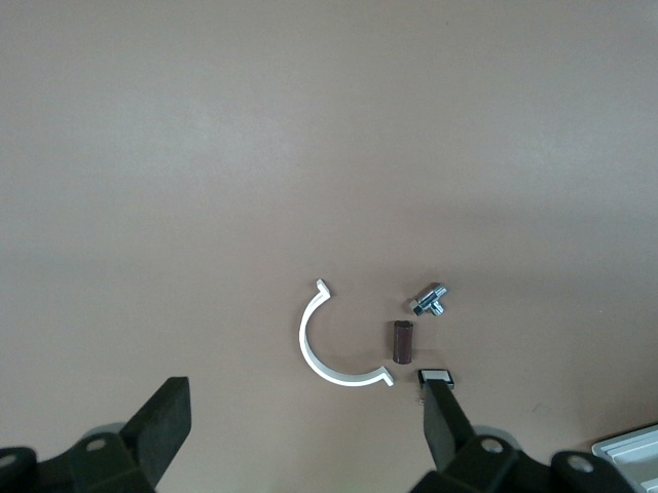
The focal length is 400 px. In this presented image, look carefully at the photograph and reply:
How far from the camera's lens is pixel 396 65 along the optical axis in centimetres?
55.0

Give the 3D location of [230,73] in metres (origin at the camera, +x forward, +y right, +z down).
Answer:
(0.557, -0.143, -0.250)

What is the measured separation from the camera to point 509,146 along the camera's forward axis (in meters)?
0.567

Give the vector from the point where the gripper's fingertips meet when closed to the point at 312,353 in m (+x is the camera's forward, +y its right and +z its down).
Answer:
(0.464, -0.022, 0.100)

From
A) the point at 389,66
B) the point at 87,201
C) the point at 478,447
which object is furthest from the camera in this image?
the point at 87,201

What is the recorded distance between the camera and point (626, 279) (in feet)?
1.969

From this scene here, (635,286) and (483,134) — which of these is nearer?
(483,134)

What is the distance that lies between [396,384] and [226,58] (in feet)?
1.818

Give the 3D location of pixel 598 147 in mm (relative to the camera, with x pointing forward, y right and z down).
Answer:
(564, 381, -148)

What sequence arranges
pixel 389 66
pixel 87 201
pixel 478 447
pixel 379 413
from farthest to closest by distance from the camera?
pixel 379 413 → pixel 87 201 → pixel 389 66 → pixel 478 447

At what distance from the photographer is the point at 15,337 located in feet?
2.113

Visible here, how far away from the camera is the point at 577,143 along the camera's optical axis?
56.4cm

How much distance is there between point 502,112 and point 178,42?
0.464 metres

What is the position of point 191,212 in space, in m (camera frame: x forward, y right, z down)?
(0.597, -0.211, -0.058)

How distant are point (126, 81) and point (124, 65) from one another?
22mm

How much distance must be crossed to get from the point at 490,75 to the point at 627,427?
0.603 meters

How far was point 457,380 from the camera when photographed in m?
0.638

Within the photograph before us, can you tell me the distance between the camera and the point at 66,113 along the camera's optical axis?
1.883 ft

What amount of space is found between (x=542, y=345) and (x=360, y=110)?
18.02 inches

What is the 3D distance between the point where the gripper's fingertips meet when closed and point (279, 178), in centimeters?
45.7

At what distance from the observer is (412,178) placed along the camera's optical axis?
57.9cm

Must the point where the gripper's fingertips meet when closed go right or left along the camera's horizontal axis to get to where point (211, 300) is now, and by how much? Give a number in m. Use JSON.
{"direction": "left", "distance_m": 0.179}

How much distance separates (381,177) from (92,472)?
526mm

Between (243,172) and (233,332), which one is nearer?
(243,172)

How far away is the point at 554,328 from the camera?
617 millimetres

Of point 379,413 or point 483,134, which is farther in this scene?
point 379,413

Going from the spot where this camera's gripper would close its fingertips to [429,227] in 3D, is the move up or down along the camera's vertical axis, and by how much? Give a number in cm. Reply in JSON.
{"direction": "up", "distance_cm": 9.7}
